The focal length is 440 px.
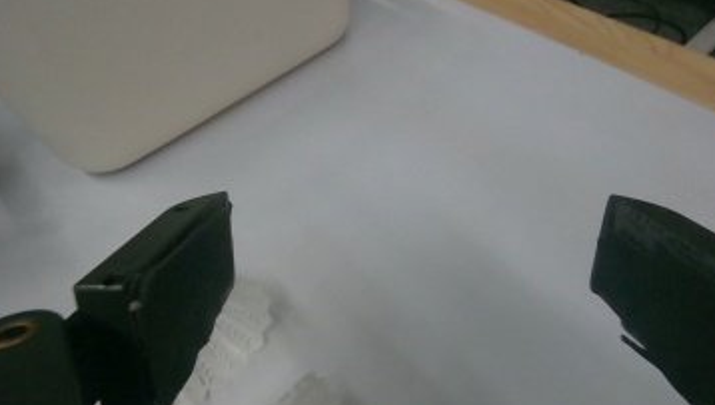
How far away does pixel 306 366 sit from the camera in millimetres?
215

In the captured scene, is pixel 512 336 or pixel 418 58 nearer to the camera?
pixel 512 336

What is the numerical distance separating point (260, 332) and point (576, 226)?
0.611ft

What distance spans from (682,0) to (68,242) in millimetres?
1884

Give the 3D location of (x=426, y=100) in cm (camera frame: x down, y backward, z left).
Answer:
(-7.6, -32.0, -5.1)

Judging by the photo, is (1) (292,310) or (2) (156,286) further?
(1) (292,310)

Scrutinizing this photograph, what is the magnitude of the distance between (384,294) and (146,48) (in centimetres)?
19.3

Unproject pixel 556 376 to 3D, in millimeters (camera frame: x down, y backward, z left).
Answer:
(82, -204, -94)

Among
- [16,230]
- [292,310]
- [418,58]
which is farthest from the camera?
[418,58]

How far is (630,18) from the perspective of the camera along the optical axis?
4.595 feet

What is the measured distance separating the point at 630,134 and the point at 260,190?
250mm

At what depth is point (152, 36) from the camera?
0.806 feet

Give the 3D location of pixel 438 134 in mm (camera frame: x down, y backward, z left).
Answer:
(-47, -299, -56)

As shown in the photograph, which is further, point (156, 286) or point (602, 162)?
point (602, 162)

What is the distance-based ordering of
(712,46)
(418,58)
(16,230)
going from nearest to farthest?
(16,230)
(418,58)
(712,46)

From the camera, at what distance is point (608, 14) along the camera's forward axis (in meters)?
1.424

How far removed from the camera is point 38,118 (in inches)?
9.54

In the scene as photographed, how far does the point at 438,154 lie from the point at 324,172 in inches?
3.02

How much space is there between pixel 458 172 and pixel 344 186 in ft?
0.242

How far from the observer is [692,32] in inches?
52.54

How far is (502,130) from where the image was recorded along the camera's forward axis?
0.977 ft

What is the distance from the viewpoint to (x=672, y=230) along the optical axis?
7.2 cm

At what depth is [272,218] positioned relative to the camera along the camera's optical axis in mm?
267
